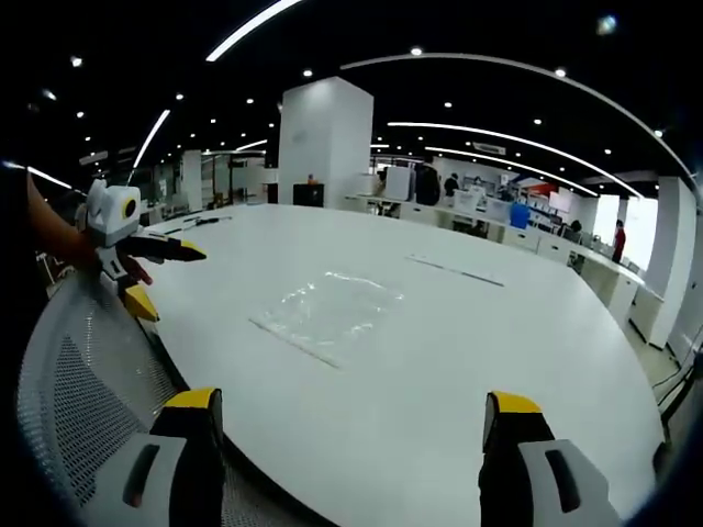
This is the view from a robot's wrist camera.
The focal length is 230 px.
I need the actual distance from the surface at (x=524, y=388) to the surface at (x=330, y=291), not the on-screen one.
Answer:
Approx. 14.1 inches
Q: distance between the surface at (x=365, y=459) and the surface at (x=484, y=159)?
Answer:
Approx. 263.2 inches
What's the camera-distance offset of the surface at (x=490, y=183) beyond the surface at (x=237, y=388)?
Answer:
Approx. 179.3 inches
